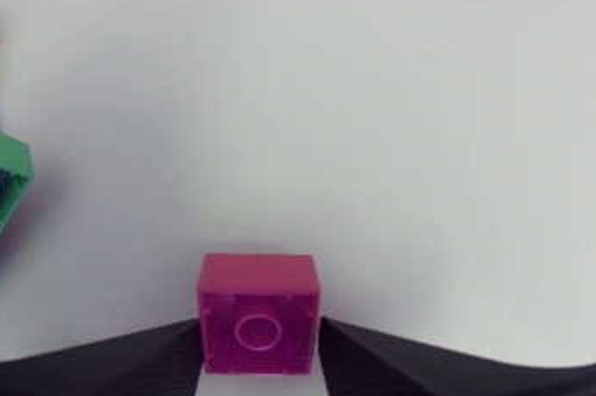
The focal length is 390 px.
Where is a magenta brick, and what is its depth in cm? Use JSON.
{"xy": [257, 288], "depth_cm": 12.9}
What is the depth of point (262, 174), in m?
0.140
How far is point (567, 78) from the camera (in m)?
0.132
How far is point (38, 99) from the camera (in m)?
0.166
